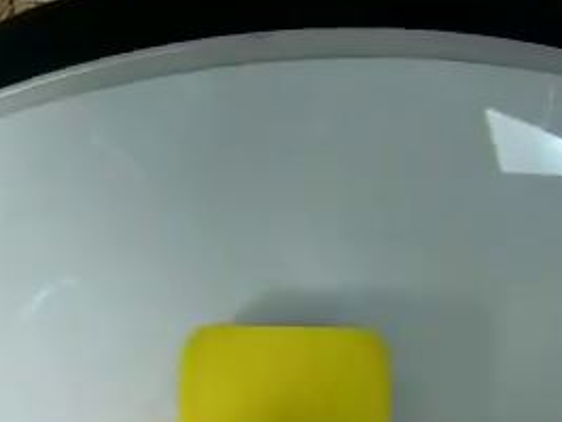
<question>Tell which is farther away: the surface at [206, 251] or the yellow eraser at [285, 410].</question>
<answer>The surface at [206, 251] lies farther out.</answer>
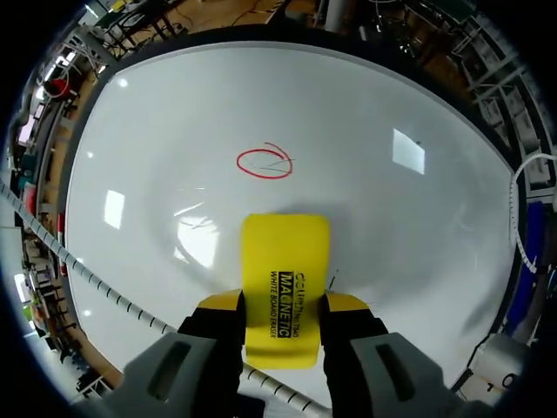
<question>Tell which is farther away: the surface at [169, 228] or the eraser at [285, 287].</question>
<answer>The surface at [169, 228] lies farther out.</answer>
